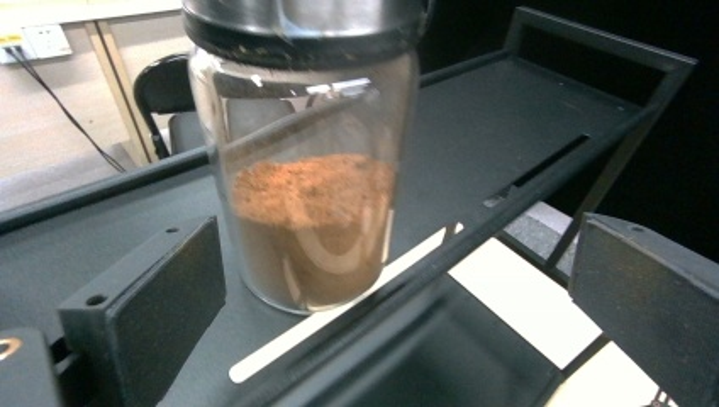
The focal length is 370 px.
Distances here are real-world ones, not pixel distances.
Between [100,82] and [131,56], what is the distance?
210mm

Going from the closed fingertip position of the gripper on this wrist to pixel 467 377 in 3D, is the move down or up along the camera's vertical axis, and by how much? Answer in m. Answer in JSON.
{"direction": "down", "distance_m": 0.184}

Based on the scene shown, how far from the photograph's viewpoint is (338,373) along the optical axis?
39.7 centimetres

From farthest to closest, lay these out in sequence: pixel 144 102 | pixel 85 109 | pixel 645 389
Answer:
1. pixel 85 109
2. pixel 144 102
3. pixel 645 389

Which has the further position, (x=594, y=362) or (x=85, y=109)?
(x=85, y=109)

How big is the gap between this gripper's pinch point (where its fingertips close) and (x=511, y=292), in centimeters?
44.3

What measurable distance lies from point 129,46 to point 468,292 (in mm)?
2242

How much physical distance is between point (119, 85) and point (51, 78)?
0.944ft

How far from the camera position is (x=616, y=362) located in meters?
0.426

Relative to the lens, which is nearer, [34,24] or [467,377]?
[467,377]

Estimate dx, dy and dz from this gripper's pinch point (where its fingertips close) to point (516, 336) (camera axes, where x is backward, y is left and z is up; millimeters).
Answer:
(-332, -181, -154)

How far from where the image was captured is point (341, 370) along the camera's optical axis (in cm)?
40.1

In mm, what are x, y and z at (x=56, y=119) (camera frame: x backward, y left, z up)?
(-1897, 1575, 439)

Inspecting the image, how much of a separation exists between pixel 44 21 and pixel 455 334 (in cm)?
221.9

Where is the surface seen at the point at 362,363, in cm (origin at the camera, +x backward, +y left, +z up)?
(-40.9, -0.2, -17.8)

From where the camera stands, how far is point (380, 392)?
0.388 m

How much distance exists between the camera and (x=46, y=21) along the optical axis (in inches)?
66.05

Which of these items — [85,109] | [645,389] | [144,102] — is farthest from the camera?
[85,109]

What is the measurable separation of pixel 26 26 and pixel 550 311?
2296mm

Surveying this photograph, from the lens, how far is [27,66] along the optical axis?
1.712 metres

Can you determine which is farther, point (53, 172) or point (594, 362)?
point (53, 172)

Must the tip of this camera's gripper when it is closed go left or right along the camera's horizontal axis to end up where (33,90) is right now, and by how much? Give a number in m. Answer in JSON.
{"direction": "left", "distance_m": 1.598}

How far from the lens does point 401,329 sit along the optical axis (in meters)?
0.444

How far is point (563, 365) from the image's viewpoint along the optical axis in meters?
0.419

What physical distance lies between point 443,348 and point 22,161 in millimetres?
2371

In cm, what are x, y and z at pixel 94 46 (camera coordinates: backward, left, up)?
(-185.0, 134.7, 79.8)

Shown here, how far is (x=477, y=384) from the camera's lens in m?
0.400
